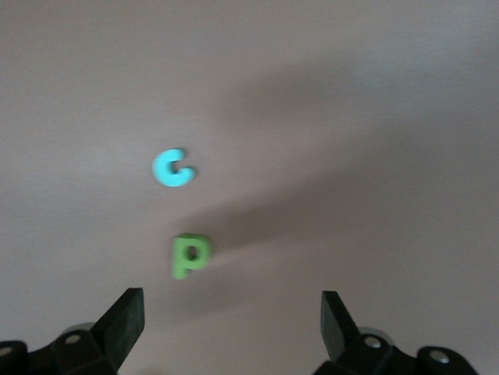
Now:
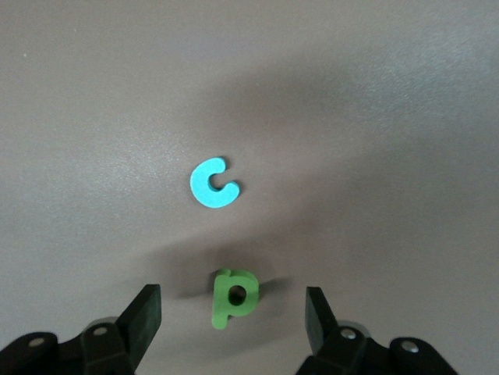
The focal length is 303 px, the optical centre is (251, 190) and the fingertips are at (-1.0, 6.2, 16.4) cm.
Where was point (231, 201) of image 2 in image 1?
[187, 181]
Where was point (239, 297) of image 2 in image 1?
[194, 254]
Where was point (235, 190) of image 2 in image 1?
[191, 173]
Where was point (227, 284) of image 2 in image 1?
[183, 245]
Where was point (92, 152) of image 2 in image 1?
[78, 145]
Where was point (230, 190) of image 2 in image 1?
[186, 173]
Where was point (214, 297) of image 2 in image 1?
[173, 254]
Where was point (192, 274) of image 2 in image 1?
[155, 238]
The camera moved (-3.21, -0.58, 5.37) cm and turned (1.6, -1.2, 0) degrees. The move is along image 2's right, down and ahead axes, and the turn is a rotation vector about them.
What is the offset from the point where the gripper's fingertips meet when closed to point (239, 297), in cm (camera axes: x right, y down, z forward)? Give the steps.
In image 1: (194, 254)
Lens distortion: small
Without the rotation = (194, 254) rotated by (-1.6, 1.2, 0) degrees = (200, 263)
Shift in x = 200 - 239 = -39 px
Pixels from centre = 200 - 251 = -51 px
Depth = (focal length · move right - pixels from centre · move ahead) / shift = (303 · (-3.21) - (-51) · 5.37) / (-39) = (-972.63 - (-273.87)) / (-39) = -698.76 / (-39) = 17.9 cm
Right of the camera = (x - centre x) · depth / focal length = (239 - 251) · 17.9 / 303 = -0.7 cm
Down from the camera = (y - centre y) · depth / focal length = (297 - 190) · 17.9 / 303 = 6.3 cm
From the fingertips = (right, down, depth) - fingertips = (-0.7, 6.3, 17.9) - (-1.0, 6.2, 16.4) = (0.3, 0.1, 1.5) cm
Between the fingers? maybe
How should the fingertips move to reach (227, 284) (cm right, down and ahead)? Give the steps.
In image 1: (183, 245)
Lens distortion: small
Without the rotation = (183, 245) rotated by (-1.6, 1.2, 0) degrees = (189, 254)
Shift in x = 189 - 227 = -38 px
Pixels from centre = 189 - 251 = -62 px
Depth = (focal length · move right - pixels from centre · move ahead) / shift = (303 · (-3.21) - (-62) · 5.37) / (-38) = (-972.63 - (-332.94)) / (-38) = -639.69 / (-38) = 16.8 cm
Right of the camera = (x - centre x) · depth / focal length = (227 - 251) · 16.8 / 303 = -1.3 cm
Down from the camera = (y - centre y) · depth / focal length = (284 - 190) · 16.8 / 303 = 5.2 cm
From the fingertips = (right, down, depth) - fingertips = (-1.3, 5.2, 16.8) - (-1.0, 6.2, 16.4) = (-0.3, -1.0, 0.4) cm
Between the fingers? yes
